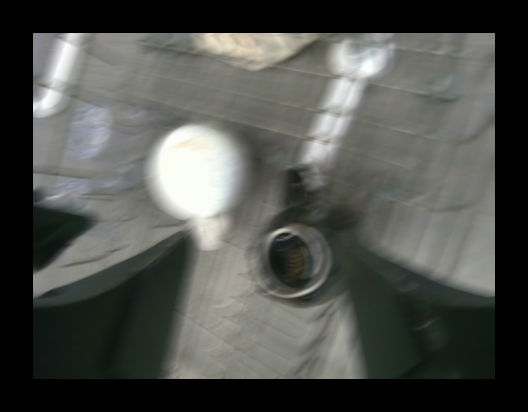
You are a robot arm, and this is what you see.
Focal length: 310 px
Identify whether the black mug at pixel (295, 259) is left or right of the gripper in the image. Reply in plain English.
From what I can see, right.

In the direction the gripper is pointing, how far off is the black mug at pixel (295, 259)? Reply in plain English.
Roughly 2.0cm ahead of the tips.

